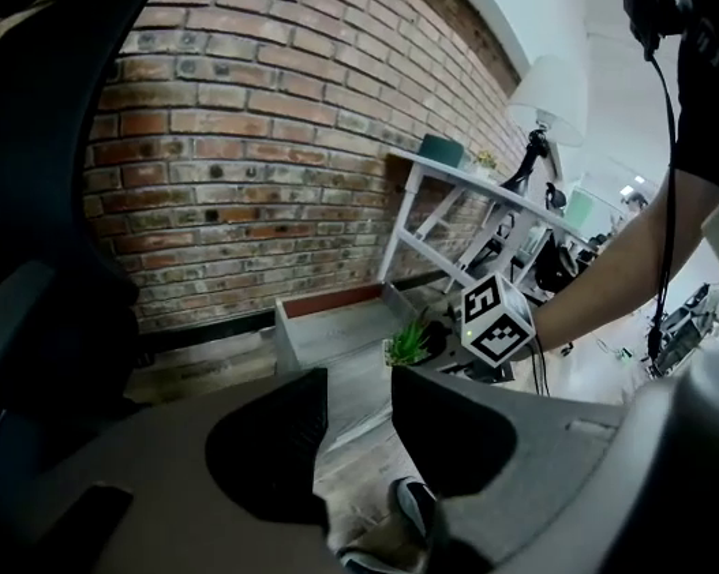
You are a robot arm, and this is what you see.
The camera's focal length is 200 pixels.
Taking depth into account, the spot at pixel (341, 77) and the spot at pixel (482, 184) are 46.7 centimeters apart.
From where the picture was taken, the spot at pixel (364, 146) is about 57.3 centimeters away.
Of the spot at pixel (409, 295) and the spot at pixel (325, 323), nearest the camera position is the spot at pixel (325, 323).
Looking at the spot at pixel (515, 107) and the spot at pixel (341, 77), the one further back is the spot at pixel (341, 77).
